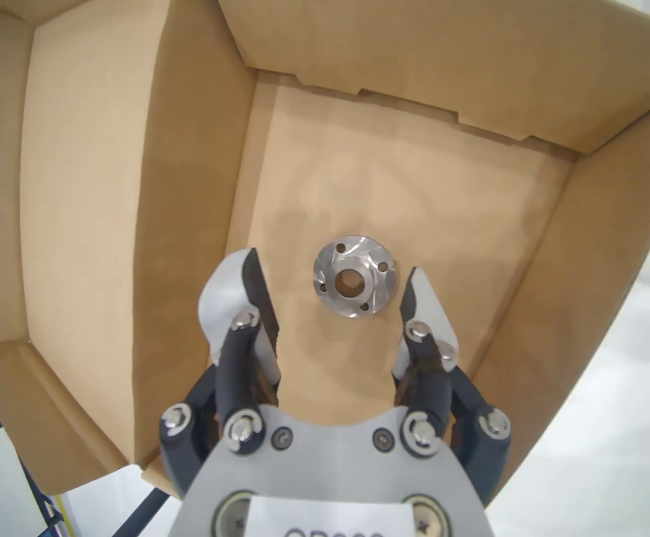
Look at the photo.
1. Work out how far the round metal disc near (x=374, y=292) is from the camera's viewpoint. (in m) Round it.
0.16 meters.
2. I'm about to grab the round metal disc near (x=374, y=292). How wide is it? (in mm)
55 millimeters.
